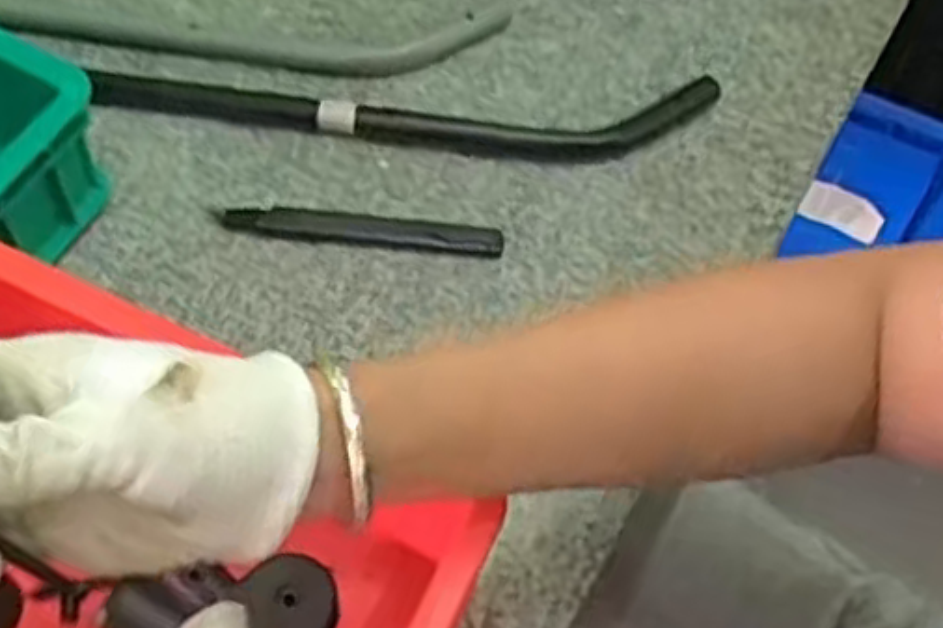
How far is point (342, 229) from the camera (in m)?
0.593
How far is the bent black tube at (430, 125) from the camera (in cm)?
63.1
